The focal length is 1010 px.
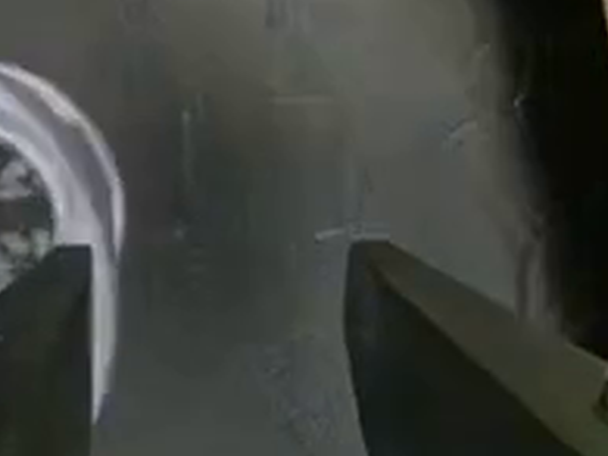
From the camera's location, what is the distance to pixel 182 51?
0.638ft

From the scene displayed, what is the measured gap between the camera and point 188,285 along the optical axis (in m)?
0.202

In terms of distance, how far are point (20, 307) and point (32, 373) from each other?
0.014 m

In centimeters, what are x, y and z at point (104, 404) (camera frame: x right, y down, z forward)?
(-4.0, 3.5, 20.4)

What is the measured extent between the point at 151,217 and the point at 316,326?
0.039 metres

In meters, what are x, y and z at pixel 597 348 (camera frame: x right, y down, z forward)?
(0.055, 0.022, 0.214)

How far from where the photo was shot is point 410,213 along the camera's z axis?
0.205 m

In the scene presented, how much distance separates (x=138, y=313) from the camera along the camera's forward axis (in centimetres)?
20.2

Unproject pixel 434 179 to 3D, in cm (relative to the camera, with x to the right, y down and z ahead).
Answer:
(2.4, -1.0, 20.5)

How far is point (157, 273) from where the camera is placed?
0.201 m

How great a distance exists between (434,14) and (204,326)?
0.076 metres

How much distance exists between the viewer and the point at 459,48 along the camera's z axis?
201 millimetres

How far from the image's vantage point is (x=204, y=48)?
0.640 feet

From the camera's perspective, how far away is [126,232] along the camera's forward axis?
19.9cm

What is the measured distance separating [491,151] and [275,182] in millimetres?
42

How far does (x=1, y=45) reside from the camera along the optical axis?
0.623ft
